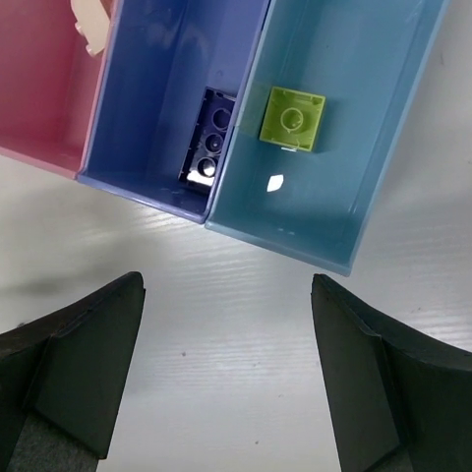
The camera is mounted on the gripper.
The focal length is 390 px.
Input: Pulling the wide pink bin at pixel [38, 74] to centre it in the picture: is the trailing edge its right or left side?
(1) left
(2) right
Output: (1) left
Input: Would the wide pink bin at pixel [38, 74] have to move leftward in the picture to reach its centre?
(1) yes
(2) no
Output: (2) no
